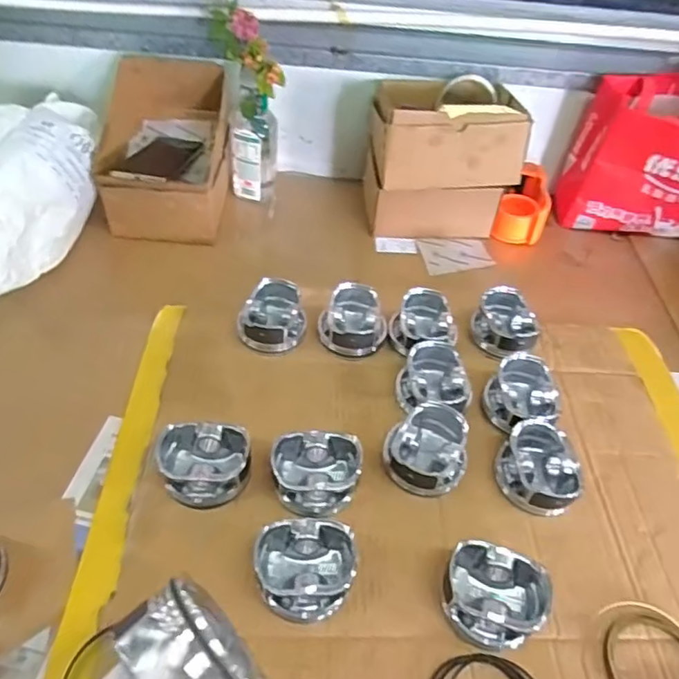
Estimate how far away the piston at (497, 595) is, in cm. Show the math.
Endpoints: (491, 543), (491, 652)
True span ≈ 9.5 cm
Span in the image = 652 - 543 = 109 px
Focal length ≈ 550 px
Depth = focal length · true span / span in the image = 550 · 9.5 / 109 = 47.9 cm
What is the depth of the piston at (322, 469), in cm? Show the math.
Endpoints: (270, 467), (362, 467)
True span ≈ 9.0 cm
Span in the image = 362 - 270 = 92 px
Depth = focal length · true span / span in the image = 550 · 9.0 / 92 = 53.8 cm
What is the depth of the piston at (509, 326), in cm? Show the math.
Endpoints: (501, 285), (501, 358)
True span ≈ 9.3 cm
Span in the image = 358 - 285 = 73 px
Depth = focal length · true span / span in the image = 550 · 9.3 / 73 = 70.1 cm
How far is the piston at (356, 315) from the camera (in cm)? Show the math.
Endpoints: (351, 282), (351, 358)
True span ≈ 9.4 cm
Span in the image = 358 - 282 = 76 px
Depth = focal length · true span / span in the image = 550 · 9.4 / 76 = 68.0 cm
